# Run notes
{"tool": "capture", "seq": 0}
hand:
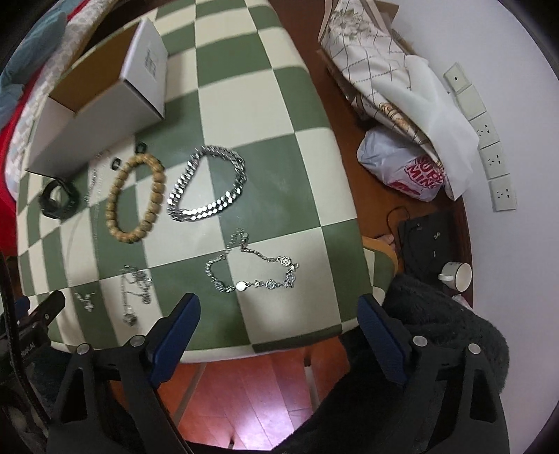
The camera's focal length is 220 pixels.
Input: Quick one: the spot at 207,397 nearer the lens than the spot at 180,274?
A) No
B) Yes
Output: A) No
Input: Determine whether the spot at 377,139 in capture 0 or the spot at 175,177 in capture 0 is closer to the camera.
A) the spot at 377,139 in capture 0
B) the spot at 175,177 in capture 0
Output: B) the spot at 175,177 in capture 0
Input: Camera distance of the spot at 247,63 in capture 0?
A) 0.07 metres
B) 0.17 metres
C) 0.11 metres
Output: B) 0.17 metres
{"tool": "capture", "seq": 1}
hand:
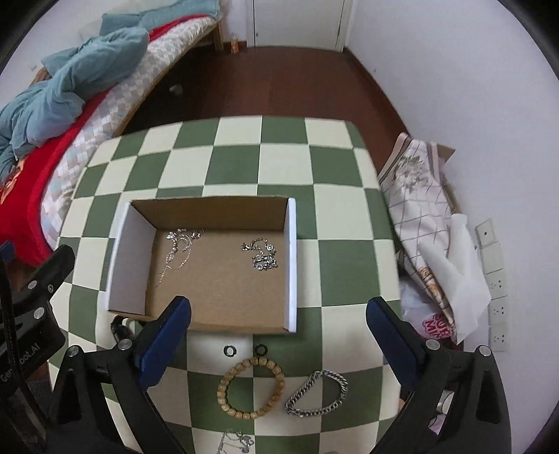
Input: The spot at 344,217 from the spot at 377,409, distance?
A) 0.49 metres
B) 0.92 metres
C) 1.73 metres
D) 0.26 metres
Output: D) 0.26 metres
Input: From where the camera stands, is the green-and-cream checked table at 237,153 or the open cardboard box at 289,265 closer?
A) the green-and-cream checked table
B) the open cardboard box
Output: B) the open cardboard box
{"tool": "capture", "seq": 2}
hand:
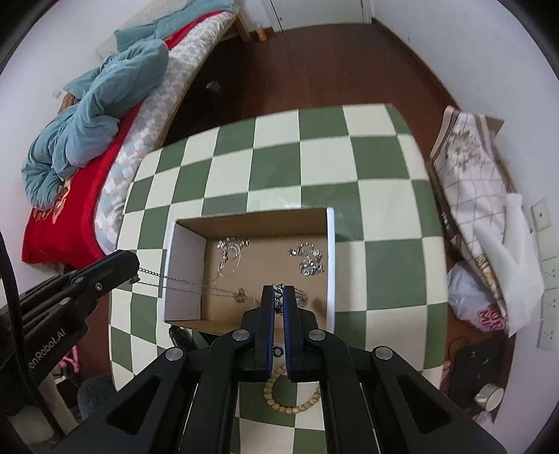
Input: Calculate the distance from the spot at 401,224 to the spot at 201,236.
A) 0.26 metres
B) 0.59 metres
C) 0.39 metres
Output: A) 0.26 metres
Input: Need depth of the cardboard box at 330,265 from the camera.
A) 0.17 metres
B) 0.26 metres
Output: A) 0.17 metres
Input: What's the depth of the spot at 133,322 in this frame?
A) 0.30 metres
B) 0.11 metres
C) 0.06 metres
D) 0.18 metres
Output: A) 0.30 metres
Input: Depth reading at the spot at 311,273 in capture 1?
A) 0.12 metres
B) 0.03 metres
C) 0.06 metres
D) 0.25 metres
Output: D) 0.25 metres
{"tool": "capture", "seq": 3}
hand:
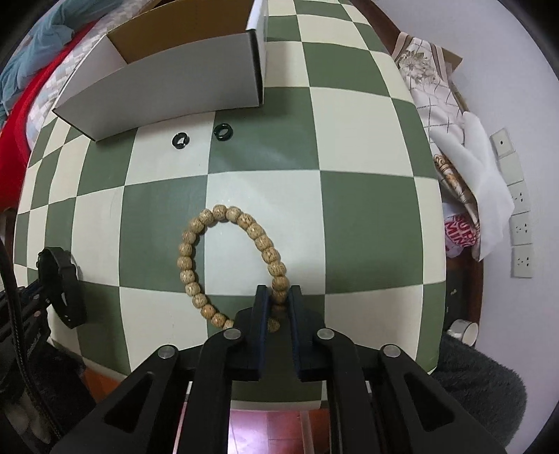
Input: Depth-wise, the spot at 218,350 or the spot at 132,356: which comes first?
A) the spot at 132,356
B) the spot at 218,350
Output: B) the spot at 218,350
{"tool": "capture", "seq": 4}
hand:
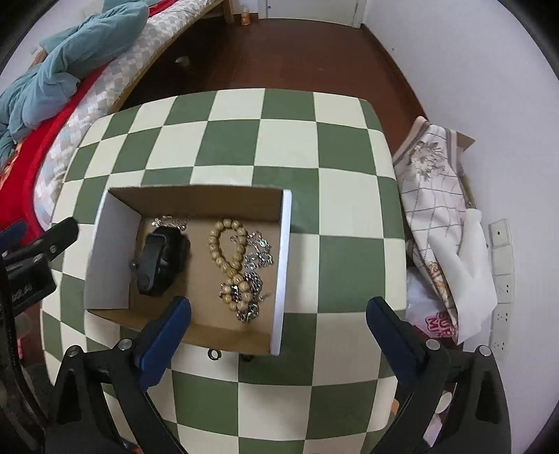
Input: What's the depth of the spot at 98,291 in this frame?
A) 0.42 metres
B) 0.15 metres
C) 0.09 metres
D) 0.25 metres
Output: B) 0.15 metres
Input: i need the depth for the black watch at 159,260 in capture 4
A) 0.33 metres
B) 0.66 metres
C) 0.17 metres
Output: C) 0.17 metres
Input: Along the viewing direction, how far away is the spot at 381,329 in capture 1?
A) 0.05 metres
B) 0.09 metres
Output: B) 0.09 metres
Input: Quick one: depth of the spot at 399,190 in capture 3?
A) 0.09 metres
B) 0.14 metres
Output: B) 0.14 metres
